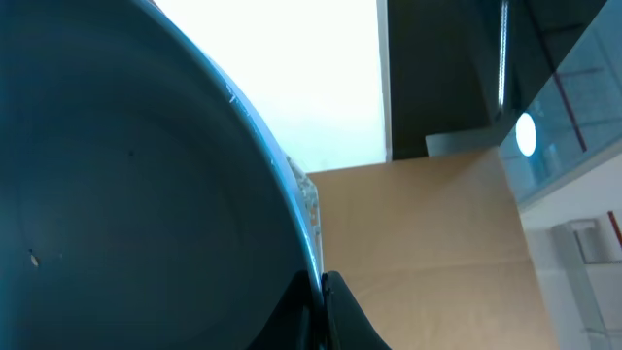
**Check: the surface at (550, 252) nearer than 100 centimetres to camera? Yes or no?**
No.

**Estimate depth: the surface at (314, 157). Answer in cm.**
112.8 centimetres.

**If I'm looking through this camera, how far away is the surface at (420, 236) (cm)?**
109.2 centimetres.

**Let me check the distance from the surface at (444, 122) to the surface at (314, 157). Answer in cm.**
45.6 centimetres.

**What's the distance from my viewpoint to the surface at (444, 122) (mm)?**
1050 millimetres.

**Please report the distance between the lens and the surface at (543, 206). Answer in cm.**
207.3 centimetres.

